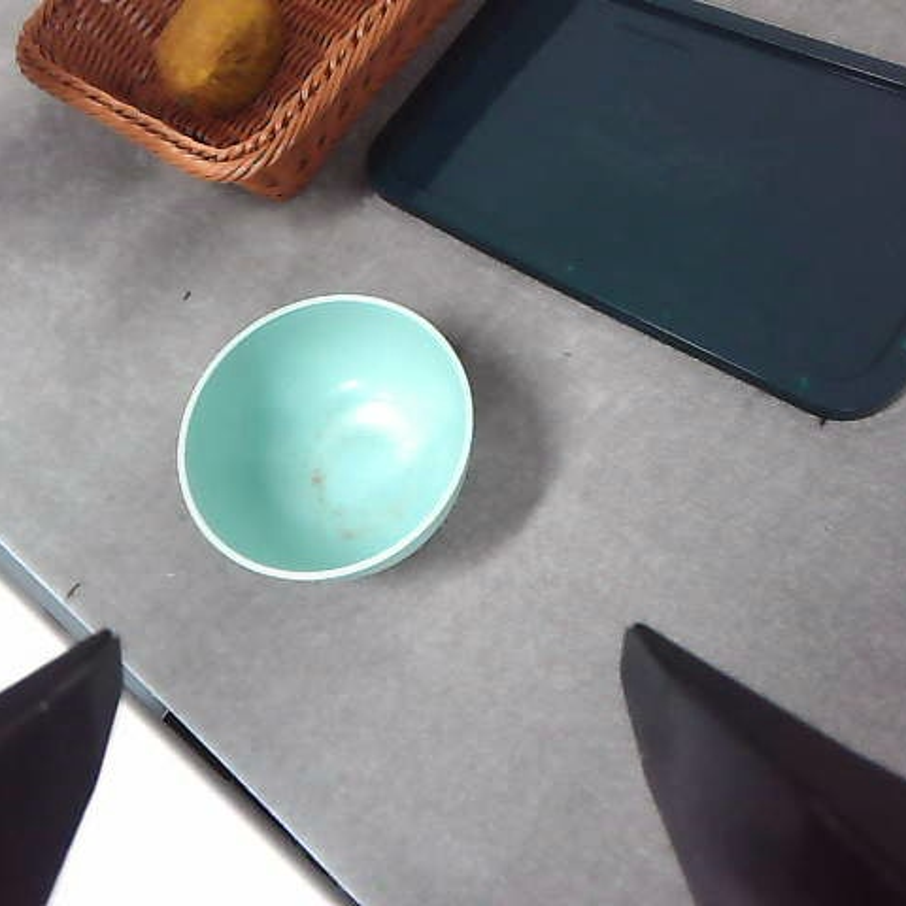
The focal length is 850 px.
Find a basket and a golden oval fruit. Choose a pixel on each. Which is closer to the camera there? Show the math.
Basket: at (301, 112), depth ≈ 38.5 cm
Golden oval fruit: at (219, 51), depth ≈ 42.6 cm
Comparison: 38.5 < 42.6
Closer to the camera: basket
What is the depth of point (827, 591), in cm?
31.3
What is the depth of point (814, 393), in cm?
33.4
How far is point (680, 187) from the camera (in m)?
0.385
